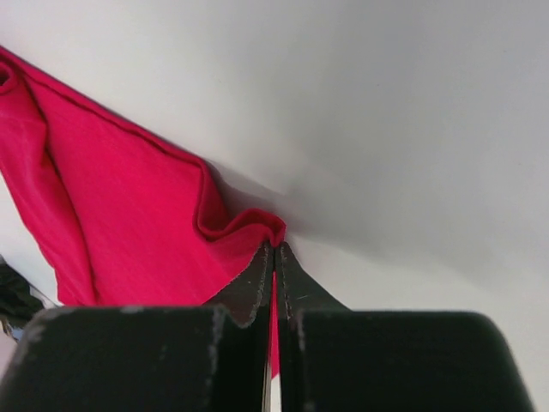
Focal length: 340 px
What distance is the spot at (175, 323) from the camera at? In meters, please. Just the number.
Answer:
0.034
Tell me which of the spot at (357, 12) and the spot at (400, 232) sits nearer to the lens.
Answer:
spot at (357, 12)
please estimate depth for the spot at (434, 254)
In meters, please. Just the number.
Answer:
0.125
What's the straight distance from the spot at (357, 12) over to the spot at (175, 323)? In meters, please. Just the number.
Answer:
0.090
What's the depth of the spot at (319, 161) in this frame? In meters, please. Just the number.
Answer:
0.126
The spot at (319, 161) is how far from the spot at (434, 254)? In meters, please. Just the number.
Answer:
0.055
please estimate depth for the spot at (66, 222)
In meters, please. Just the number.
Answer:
0.276
